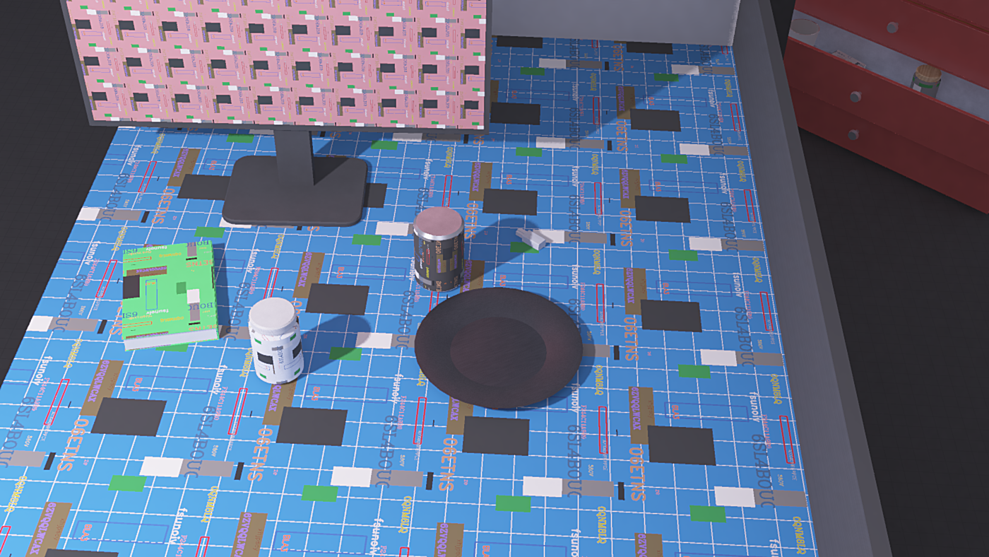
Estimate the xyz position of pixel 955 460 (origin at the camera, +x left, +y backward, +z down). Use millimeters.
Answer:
(-960, -2622, 379)

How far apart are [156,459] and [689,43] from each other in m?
1.299

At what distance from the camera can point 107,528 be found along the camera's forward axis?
1.545 m

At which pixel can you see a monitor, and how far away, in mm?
[287,83], 1885 mm

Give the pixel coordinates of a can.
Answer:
(439, 249)

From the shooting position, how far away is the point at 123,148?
6.911 feet

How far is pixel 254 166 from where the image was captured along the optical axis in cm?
206.4

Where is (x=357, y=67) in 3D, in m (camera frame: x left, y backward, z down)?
(0.202, -1.865, -0.312)

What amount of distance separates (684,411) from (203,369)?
66.4cm

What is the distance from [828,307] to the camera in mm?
1586

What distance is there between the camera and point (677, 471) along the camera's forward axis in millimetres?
1632

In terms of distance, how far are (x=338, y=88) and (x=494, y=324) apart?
0.428m

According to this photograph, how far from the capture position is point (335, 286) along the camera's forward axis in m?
1.872

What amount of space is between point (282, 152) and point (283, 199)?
0.076 meters

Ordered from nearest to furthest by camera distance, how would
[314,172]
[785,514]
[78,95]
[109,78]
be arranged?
1. [785,514]
2. [109,78]
3. [314,172]
4. [78,95]

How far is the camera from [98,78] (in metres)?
1.880

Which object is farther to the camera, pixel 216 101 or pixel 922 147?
pixel 922 147

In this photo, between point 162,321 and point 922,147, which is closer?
point 162,321

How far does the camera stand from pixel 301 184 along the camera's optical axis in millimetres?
2027
